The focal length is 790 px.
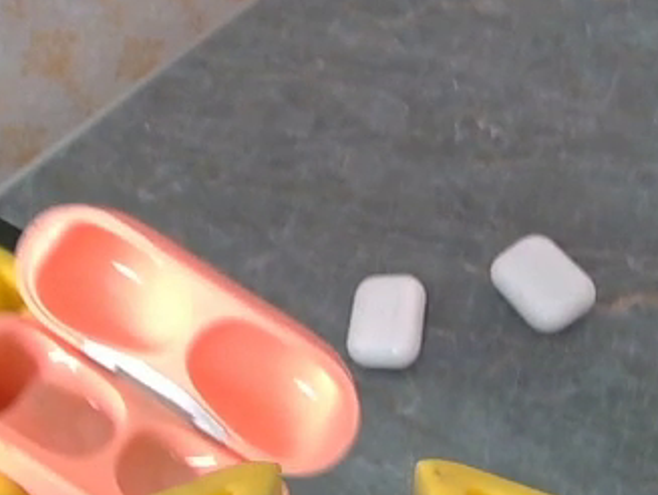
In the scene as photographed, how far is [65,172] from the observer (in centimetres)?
66.4

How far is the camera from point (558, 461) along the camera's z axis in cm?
41.5

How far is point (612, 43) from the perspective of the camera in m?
0.581

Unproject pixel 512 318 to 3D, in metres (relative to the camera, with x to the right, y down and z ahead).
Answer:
(0.109, 0.042, 0.470)

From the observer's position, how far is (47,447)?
119 mm

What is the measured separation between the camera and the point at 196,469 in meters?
0.128

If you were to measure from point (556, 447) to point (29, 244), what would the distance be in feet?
1.162

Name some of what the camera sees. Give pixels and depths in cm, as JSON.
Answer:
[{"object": "case", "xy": [127, 369], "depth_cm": 12.6}]

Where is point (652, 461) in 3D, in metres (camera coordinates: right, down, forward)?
(0.165, 0.109, 0.402)

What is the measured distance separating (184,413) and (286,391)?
0.055 ft

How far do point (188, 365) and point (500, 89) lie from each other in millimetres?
503

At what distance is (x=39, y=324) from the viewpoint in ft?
0.423

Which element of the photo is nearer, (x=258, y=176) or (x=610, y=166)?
(x=610, y=166)

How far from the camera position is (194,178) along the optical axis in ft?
2.022

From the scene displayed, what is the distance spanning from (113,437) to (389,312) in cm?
35.7

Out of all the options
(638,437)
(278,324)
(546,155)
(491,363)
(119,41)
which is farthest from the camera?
(119,41)

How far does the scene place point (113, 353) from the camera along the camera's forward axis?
12.5cm

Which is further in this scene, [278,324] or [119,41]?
[119,41]
